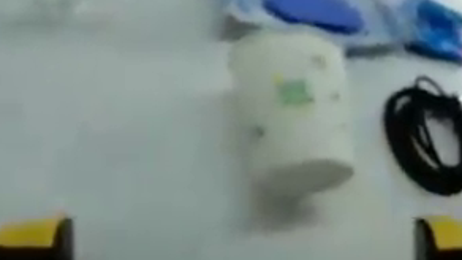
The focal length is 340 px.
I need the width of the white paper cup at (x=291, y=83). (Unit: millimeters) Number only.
58
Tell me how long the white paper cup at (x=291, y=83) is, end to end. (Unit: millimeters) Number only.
90
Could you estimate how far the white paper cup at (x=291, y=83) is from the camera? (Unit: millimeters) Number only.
171
